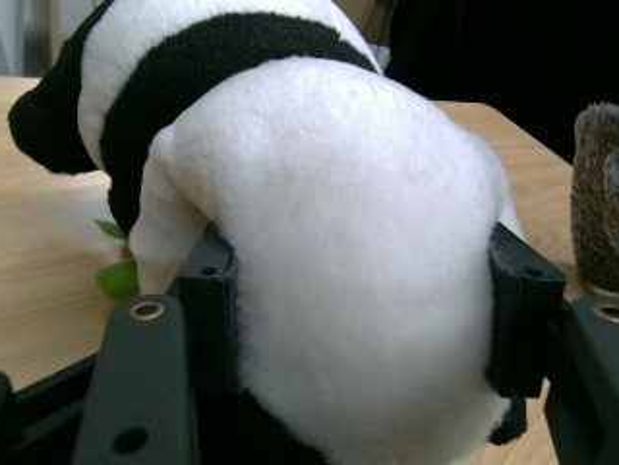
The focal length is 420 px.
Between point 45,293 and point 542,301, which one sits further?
point 45,293

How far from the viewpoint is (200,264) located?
0.250 ft

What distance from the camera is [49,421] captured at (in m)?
0.064

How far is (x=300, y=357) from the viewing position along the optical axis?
0.078m

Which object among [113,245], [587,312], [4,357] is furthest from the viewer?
[113,245]

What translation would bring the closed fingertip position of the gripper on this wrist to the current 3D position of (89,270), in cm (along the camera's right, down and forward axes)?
(-11.7, 1.1, 9.1)

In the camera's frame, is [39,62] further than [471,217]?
Yes

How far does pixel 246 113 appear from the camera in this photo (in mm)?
84

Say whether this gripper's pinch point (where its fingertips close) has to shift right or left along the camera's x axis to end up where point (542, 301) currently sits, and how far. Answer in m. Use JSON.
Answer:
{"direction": "right", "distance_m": 0.032}

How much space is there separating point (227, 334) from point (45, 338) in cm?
14.0

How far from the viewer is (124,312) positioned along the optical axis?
0.222 ft

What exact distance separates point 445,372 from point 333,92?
5.9 centimetres

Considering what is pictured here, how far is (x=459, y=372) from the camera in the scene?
0.079 metres

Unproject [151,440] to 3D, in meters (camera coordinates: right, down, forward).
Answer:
(-0.017, 0.023, 0.046)

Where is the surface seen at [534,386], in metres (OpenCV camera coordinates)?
(0.042, 0.029, 0.078)

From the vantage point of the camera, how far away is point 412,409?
3.05 inches

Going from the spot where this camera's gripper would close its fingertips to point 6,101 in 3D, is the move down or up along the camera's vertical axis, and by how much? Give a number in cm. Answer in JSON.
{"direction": "up", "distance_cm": 9.3}

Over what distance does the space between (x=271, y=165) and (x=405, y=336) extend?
0.133ft

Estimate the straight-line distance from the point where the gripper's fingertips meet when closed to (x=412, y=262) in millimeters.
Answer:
37

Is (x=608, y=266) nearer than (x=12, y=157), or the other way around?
(x=12, y=157)

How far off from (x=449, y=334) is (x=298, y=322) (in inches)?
1.11

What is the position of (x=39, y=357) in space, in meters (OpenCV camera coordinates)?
(-0.109, 0.050, 0.168)

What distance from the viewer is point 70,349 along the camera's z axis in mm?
174

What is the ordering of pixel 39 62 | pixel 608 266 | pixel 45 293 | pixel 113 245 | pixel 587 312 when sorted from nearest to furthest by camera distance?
pixel 587 312
pixel 45 293
pixel 113 245
pixel 608 266
pixel 39 62

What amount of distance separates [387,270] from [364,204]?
0.013 m

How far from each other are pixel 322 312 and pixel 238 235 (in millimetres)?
22

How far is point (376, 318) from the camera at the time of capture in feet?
0.248
